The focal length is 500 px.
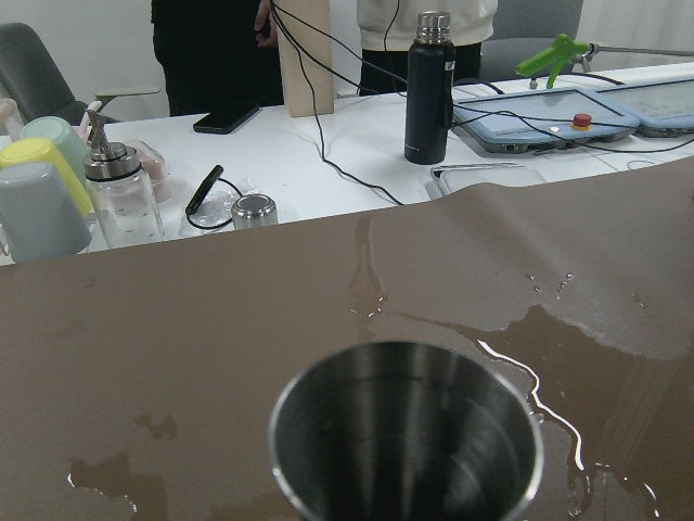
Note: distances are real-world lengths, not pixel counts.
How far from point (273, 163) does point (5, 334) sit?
556mm

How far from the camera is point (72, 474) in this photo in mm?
279

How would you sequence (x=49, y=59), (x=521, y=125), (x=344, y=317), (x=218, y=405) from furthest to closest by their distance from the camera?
(x=49, y=59), (x=521, y=125), (x=344, y=317), (x=218, y=405)

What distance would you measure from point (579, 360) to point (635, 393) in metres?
0.038

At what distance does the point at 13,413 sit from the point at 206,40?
1130 millimetres

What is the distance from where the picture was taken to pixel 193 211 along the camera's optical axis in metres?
0.699

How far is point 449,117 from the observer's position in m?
0.808

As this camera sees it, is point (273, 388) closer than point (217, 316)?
Yes

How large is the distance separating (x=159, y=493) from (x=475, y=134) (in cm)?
79.5

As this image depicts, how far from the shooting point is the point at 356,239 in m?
0.469

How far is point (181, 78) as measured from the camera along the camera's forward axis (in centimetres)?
130.5

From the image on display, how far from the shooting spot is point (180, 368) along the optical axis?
0.342 m

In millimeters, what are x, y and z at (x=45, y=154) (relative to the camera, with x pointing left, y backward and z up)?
(312, -519, 112)

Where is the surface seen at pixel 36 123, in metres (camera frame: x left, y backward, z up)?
(0.359, -0.580, 0.162)

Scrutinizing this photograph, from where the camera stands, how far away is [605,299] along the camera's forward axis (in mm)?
390

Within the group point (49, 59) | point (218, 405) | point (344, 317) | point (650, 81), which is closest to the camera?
point (218, 405)

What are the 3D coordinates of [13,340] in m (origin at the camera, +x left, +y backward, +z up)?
(0.245, -0.369, -0.056)

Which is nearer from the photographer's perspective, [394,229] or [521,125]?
[394,229]

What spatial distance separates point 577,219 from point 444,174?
0.893ft

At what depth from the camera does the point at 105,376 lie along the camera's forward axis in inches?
13.31

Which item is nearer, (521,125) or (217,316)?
(217,316)

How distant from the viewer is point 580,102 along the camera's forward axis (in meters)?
0.993

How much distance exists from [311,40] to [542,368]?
2.738 ft
